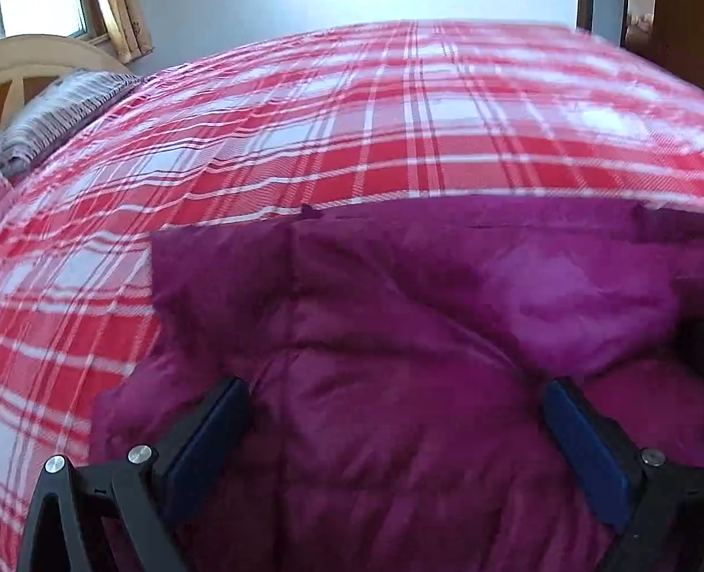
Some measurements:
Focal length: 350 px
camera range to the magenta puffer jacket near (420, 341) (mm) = 118
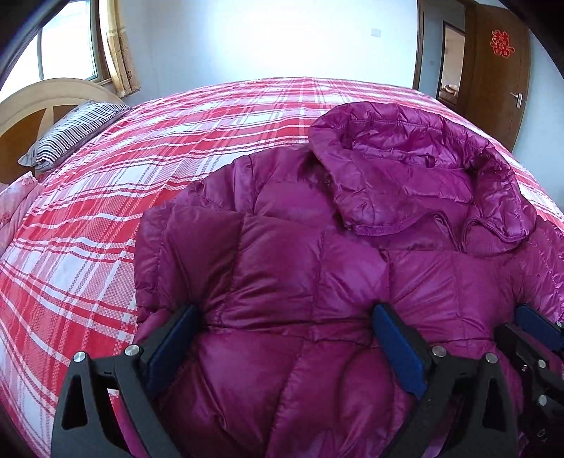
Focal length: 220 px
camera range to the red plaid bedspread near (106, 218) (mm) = 192
